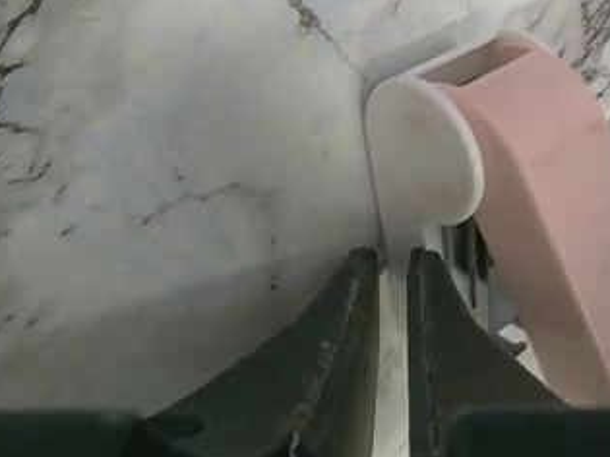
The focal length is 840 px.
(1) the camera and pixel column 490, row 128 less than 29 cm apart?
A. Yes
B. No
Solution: A
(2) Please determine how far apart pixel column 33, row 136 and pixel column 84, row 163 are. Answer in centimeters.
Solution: 0.8 cm
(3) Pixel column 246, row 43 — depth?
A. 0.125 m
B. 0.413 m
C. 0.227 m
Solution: A
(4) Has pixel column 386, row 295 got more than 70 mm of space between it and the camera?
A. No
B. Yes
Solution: B
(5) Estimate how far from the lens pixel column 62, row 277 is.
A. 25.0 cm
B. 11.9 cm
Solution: B
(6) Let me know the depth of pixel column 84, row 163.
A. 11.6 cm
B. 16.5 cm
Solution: A
